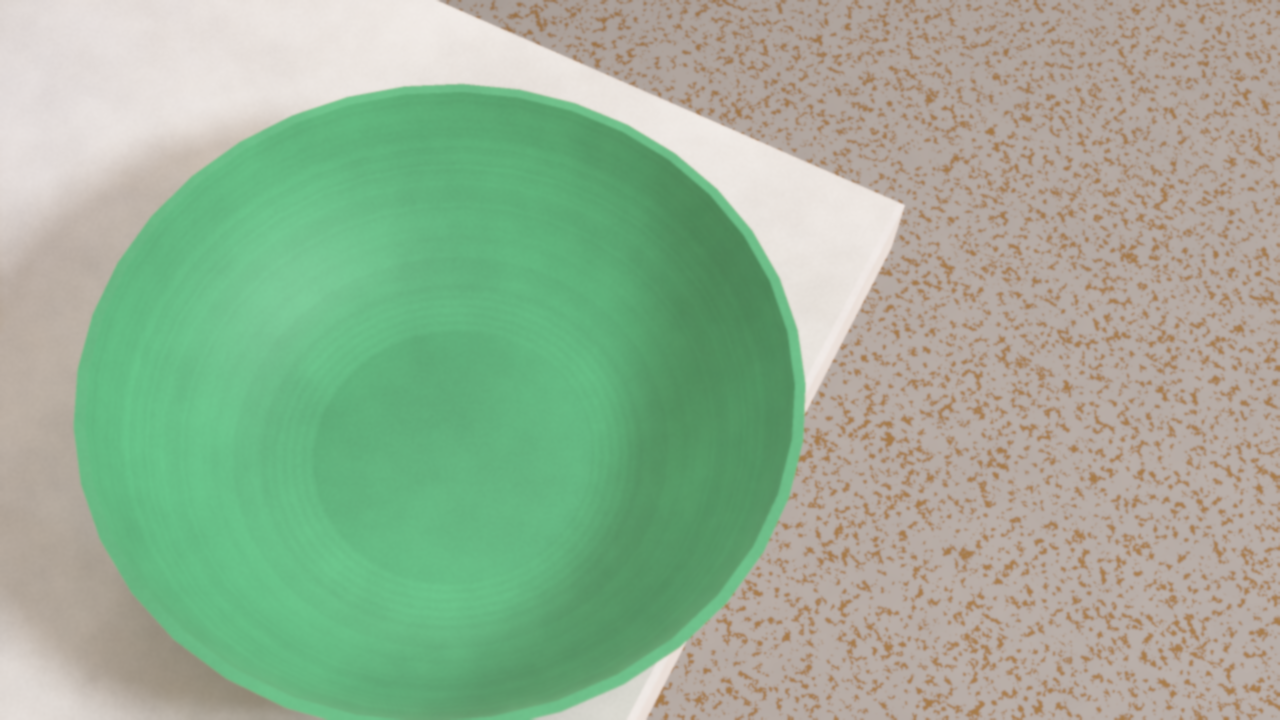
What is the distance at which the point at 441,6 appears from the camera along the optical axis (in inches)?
23.38

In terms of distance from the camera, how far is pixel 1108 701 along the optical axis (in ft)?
4.56

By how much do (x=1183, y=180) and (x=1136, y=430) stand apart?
0.27m

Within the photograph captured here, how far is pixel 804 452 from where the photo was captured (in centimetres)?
148.2

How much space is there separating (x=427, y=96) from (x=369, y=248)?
0.164 feet

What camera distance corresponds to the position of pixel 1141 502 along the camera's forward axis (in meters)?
1.47

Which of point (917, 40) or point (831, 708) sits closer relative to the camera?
point (831, 708)

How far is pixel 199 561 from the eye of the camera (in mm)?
471

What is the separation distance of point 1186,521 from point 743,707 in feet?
1.34

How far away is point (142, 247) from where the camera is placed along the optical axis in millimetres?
485

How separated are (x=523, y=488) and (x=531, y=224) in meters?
0.08

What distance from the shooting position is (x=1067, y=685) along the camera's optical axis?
4.579 ft

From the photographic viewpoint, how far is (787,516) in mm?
1454

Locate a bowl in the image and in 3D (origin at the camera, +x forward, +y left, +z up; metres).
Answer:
[439, 406], at (0.518, 0.059, -0.014)

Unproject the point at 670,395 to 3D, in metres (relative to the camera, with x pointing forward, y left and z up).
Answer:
(0.513, -0.009, -0.010)

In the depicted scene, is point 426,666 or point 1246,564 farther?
point 1246,564

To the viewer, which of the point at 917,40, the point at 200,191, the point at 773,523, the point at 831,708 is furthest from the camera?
the point at 917,40

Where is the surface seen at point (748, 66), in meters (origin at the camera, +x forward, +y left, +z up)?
(1.671, -0.103, 0.279)
